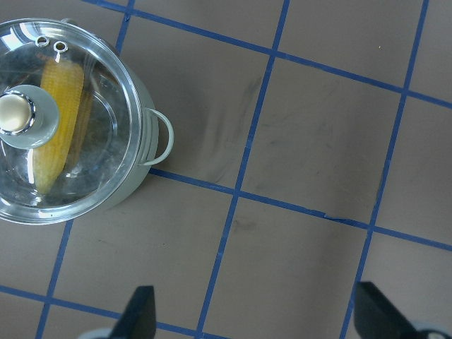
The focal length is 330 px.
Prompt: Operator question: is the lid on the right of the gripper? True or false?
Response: false

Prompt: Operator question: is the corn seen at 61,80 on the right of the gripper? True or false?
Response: false

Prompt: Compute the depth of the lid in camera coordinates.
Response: roughly 42.9 centimetres

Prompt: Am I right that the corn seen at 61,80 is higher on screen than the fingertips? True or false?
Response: true

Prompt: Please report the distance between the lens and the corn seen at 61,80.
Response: roughly 42.1 centimetres

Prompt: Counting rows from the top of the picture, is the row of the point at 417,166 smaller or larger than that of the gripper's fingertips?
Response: smaller

